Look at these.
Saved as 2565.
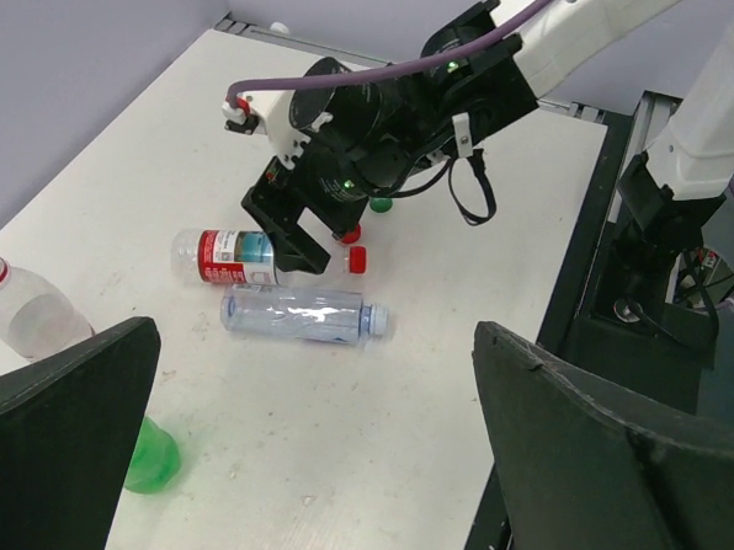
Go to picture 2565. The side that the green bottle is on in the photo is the left.
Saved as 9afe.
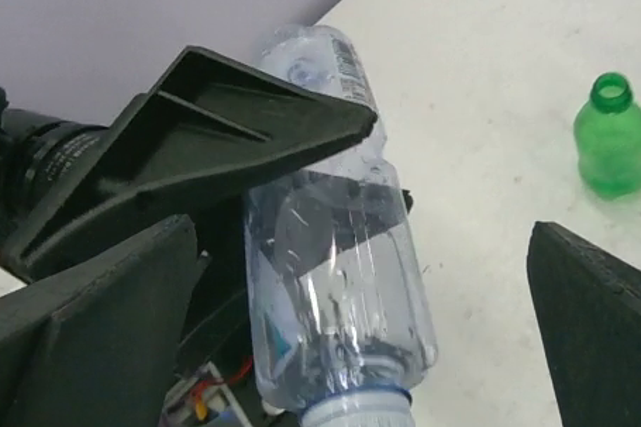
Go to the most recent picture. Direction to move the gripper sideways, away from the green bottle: left.
